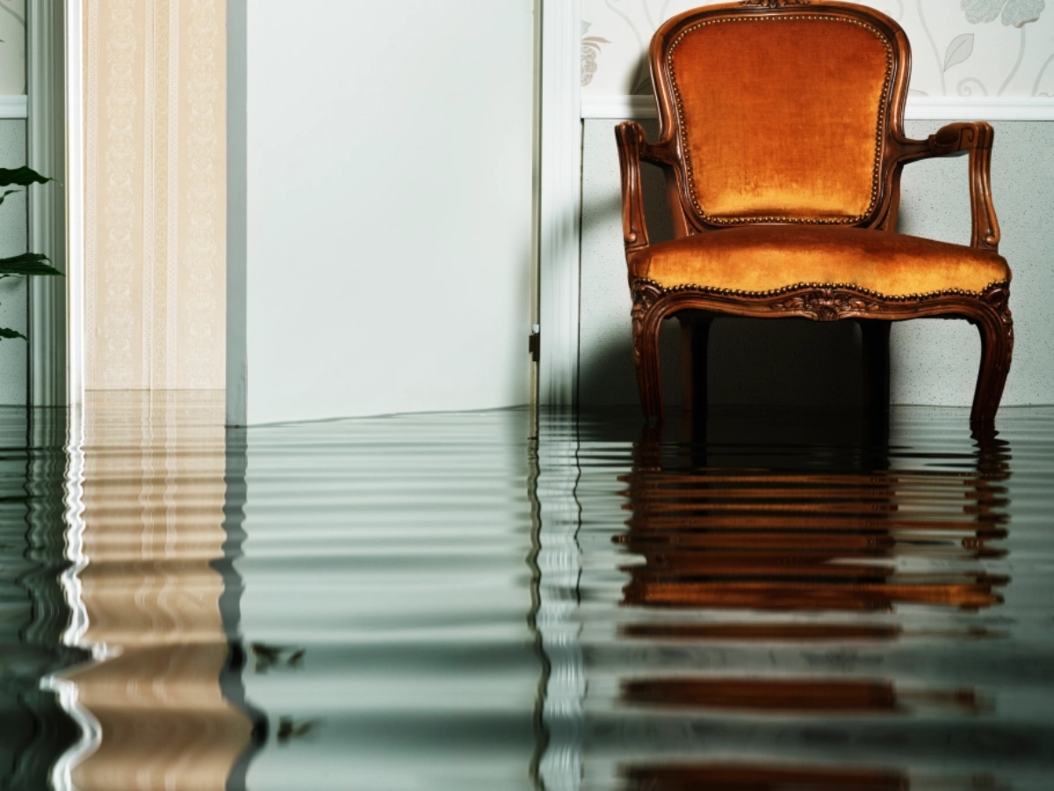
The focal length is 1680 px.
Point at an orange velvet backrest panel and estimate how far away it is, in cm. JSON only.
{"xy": [780, 116], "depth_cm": 318.0}
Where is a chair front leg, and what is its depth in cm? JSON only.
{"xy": [647, 349], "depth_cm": 274.1}
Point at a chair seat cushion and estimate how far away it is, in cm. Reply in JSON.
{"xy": [820, 259], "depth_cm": 266.9}
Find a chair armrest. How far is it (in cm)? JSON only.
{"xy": [978, 172], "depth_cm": 285.7}
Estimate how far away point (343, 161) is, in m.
2.725
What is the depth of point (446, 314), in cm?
298.1
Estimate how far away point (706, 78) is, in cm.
318.8
